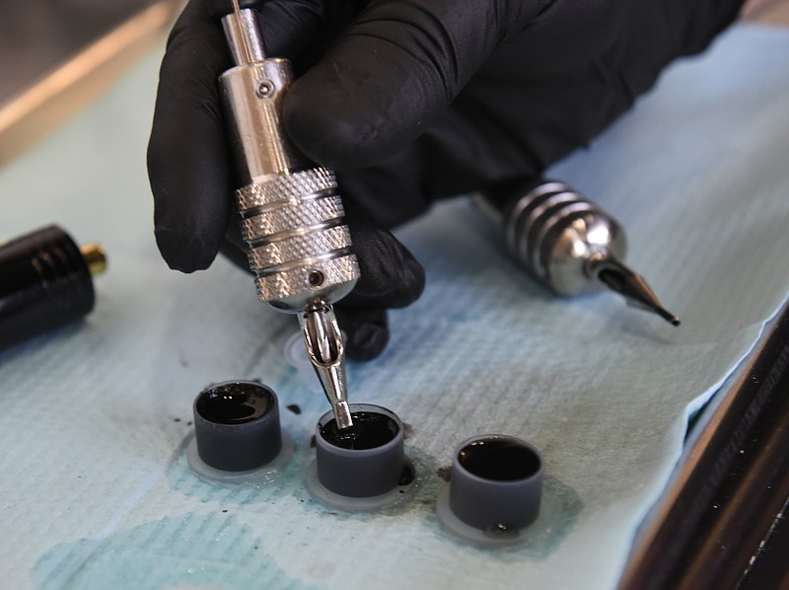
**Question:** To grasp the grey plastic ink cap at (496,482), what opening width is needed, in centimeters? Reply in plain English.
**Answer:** The grey plastic ink cap at (496,482): about 1.8 cm.

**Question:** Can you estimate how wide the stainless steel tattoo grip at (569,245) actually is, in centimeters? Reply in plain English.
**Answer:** Around 2.2 cm, I'd say.

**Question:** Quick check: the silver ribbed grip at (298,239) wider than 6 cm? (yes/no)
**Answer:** No.

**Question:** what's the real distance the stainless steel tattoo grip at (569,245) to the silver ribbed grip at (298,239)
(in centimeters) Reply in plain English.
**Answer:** Approximately 9.0 cm.

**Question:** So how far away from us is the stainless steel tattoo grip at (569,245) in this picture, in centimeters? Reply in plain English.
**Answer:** Roughly 32.3 cm.

